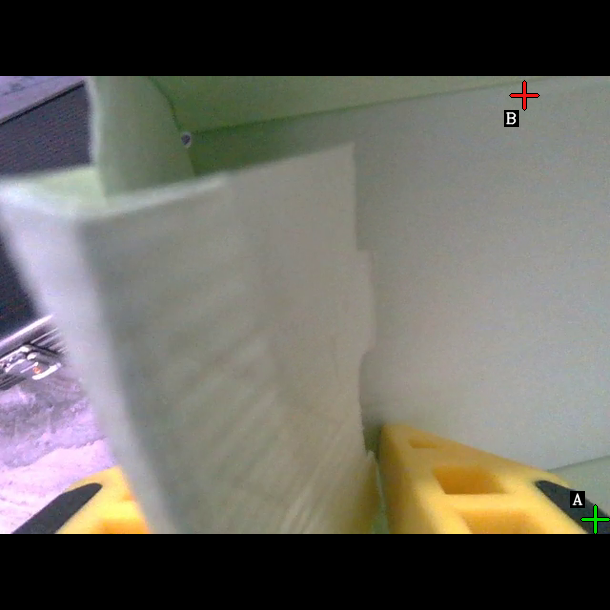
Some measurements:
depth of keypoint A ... 5.3 cm
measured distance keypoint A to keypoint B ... 7.9 cm
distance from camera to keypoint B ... 7.8 cm
